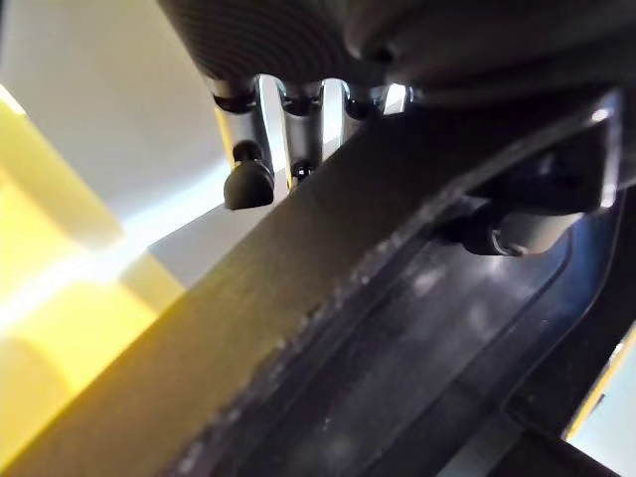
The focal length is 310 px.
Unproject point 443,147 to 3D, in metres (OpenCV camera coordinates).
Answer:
(0.022, -0.020, 0.057)

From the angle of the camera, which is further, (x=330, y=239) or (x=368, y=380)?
(x=368, y=380)

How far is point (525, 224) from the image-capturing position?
0.072 metres

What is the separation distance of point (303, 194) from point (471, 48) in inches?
1.48

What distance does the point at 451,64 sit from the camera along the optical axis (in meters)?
0.049

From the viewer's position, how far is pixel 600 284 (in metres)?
0.162

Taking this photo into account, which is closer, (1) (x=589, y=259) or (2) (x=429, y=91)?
(2) (x=429, y=91)

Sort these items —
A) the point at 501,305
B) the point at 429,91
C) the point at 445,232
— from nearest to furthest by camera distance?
the point at 429,91 → the point at 445,232 → the point at 501,305

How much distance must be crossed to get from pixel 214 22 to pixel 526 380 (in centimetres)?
19.3

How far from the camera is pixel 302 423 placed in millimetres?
114

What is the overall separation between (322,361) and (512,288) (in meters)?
0.092

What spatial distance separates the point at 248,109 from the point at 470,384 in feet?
0.477

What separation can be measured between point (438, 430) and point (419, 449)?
0.011 meters

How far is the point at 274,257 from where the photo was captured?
6.0 cm

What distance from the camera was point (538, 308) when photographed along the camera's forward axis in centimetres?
15.0

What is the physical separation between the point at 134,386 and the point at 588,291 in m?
0.201

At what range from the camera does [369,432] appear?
0.431ft

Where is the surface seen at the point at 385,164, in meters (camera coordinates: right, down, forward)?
(0.012, -0.019, 0.061)

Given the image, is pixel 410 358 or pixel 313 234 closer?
pixel 313 234

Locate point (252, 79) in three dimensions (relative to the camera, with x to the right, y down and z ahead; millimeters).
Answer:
(-20, -49, 85)

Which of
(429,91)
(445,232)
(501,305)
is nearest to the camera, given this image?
(429,91)

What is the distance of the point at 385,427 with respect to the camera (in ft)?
0.444

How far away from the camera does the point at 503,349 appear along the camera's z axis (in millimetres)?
150
